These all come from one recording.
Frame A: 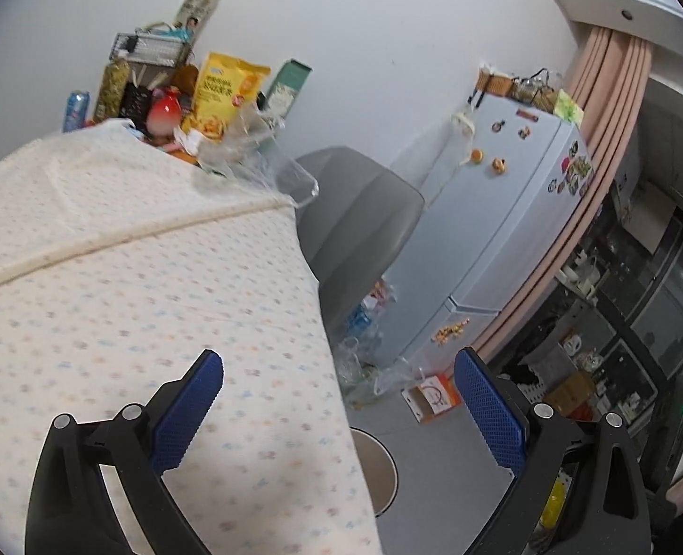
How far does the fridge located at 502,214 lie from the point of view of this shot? 0.935 meters
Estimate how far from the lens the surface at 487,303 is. 1.174 meters
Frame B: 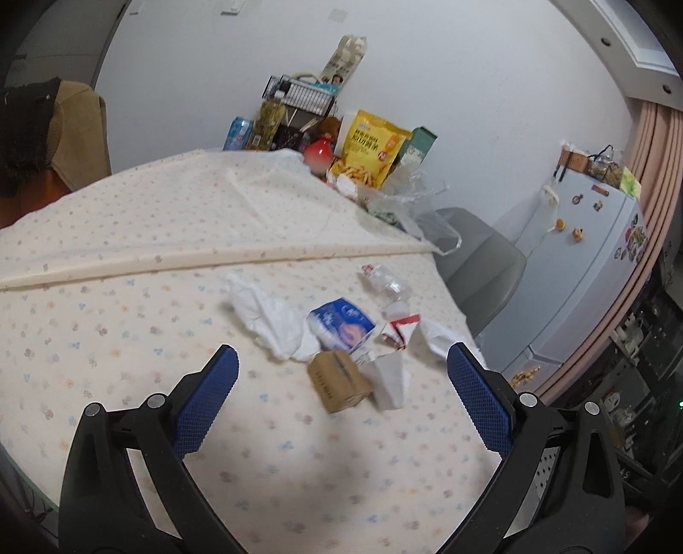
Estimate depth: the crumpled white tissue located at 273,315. 0.199 meters
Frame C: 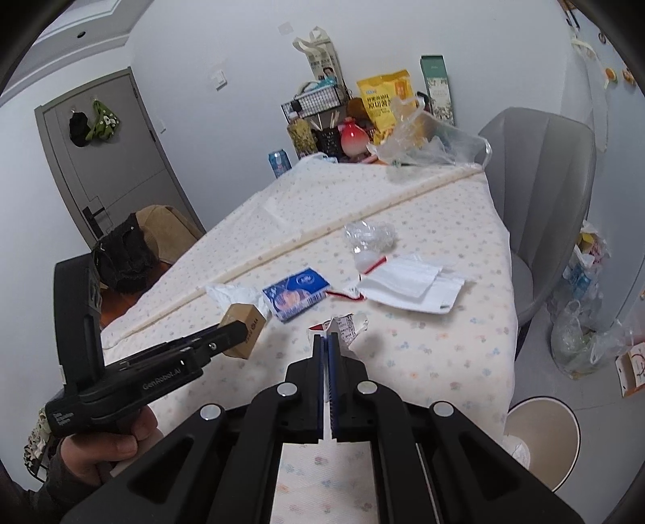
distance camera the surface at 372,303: 0.278 meters
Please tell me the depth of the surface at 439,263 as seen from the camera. 0.288 meters
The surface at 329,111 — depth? 0.843 meters
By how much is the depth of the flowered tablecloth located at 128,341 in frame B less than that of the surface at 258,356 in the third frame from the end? 0.143 meters
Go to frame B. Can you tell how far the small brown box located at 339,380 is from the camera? 0.197 meters
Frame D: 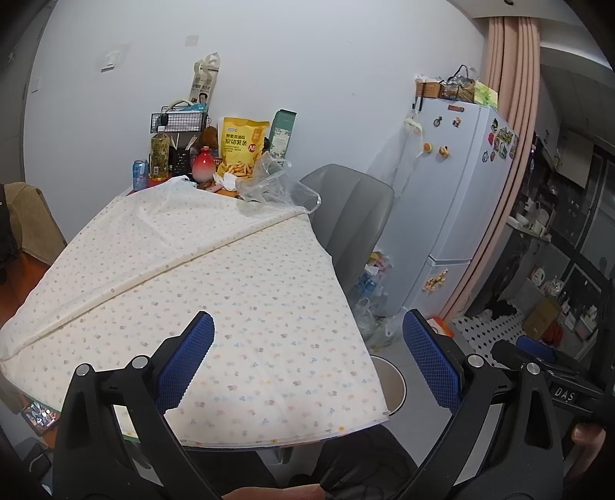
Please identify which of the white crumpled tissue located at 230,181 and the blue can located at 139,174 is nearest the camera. The blue can
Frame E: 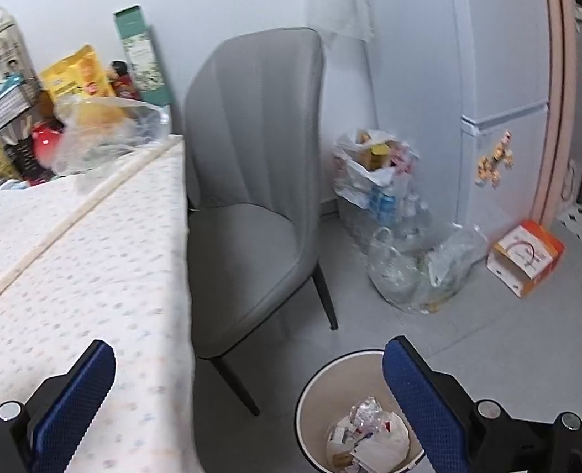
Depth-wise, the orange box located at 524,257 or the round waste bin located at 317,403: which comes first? The round waste bin
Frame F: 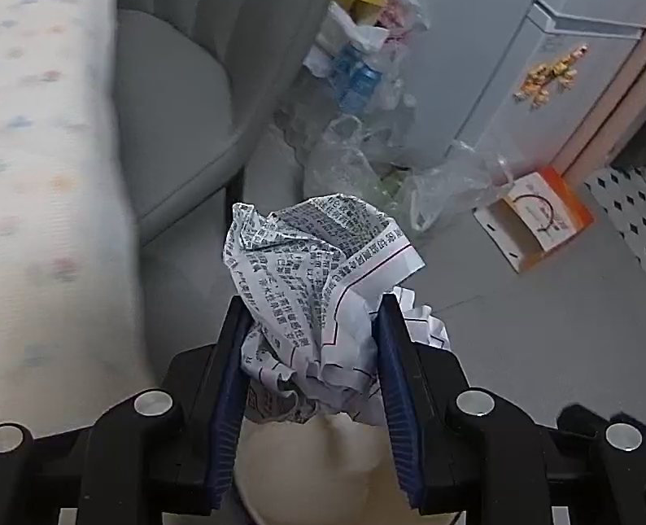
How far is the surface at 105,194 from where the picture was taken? 0.157 meters
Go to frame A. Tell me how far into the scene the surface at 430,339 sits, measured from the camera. 1.167 meters
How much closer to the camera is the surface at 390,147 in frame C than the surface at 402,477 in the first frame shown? 0.543 meters
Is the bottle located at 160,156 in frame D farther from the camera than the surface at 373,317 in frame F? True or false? True
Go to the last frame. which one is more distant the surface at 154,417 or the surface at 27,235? The surface at 27,235
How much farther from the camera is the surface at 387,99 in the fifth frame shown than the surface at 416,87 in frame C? 0.437 meters
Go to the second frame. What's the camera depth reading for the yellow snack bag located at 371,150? 0.816 meters
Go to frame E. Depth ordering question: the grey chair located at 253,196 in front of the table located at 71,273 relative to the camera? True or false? False
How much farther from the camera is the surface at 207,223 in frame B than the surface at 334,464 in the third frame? 0.169 meters
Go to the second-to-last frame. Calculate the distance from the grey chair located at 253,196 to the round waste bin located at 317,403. 0.584 meters
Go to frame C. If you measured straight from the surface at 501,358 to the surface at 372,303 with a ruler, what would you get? 0.155 meters
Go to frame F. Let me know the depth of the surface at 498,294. 1.138 meters
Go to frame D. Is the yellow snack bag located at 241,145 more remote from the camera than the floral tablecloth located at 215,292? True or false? True
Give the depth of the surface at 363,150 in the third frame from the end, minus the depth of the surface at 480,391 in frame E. 0.465 meters
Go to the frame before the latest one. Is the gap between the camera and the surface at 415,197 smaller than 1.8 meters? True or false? True
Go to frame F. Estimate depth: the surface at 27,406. 0.107 meters
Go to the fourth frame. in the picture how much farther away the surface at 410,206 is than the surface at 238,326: 0.922 meters
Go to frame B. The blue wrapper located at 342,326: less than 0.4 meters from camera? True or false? True
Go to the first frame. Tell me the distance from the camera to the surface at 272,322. 0.341 meters
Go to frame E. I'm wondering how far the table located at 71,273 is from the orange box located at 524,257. 1.291 meters
